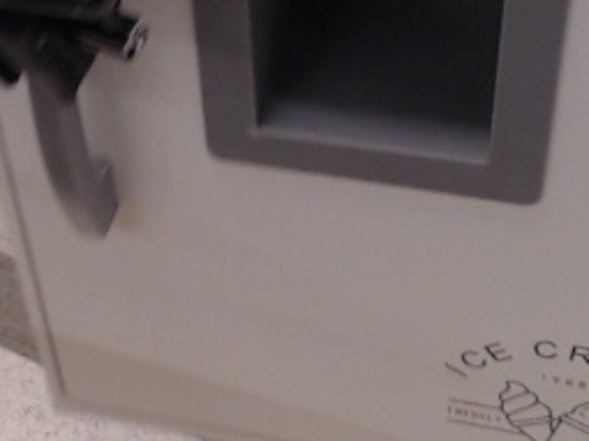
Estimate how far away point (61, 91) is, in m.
0.432
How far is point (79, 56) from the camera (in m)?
0.441
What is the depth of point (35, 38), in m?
0.401
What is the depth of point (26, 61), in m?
0.416
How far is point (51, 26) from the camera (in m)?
0.406
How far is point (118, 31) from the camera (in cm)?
39.4
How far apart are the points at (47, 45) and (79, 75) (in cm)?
3.9
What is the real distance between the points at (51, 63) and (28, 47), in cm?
1.2
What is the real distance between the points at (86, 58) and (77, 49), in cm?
0.7
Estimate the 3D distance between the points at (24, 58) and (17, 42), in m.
0.012
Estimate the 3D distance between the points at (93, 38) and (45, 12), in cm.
1.6
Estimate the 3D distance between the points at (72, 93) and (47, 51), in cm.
3.1
